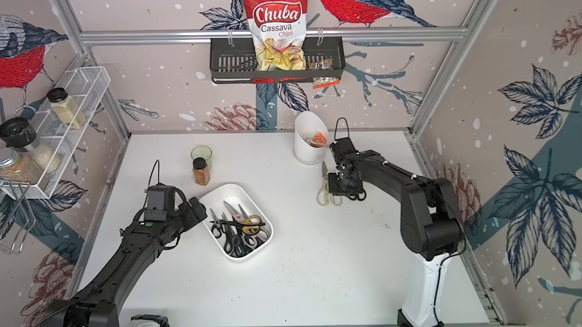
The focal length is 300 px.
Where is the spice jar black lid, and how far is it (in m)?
(65, 106), 0.744 m
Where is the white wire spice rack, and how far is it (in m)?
(59, 130), 0.806 m
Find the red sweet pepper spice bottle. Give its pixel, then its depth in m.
(201, 171), 1.014 m
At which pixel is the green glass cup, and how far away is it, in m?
(200, 151), 1.097 m
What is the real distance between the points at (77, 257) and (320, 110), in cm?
99.7
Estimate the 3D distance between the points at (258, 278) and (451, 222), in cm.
52.7
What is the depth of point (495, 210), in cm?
87.2
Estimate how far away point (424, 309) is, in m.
0.62
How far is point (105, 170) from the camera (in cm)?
114.7
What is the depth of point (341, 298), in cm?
83.0
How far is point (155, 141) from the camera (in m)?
1.23
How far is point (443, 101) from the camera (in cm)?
111.5
